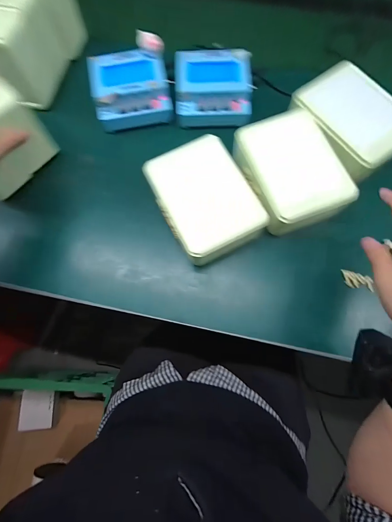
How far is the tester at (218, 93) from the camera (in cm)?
39.8
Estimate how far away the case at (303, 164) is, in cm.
35.2
